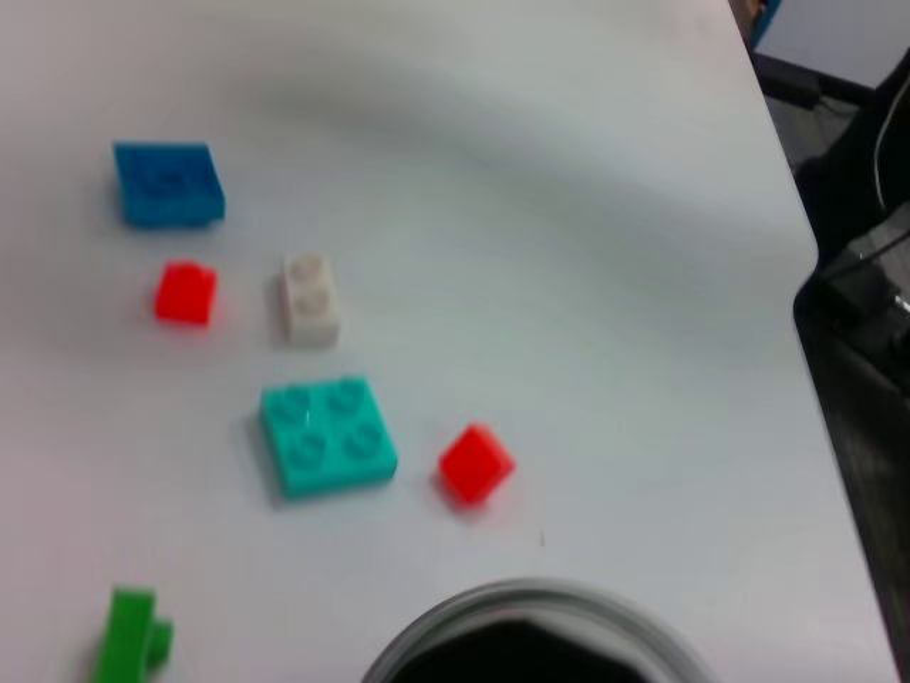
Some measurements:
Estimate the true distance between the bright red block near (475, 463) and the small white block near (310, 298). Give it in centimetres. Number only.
7.6
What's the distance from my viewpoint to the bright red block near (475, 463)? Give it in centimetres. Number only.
24.3
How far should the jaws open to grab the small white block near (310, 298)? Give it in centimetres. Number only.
1.7
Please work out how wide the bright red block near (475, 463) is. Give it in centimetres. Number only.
2.0
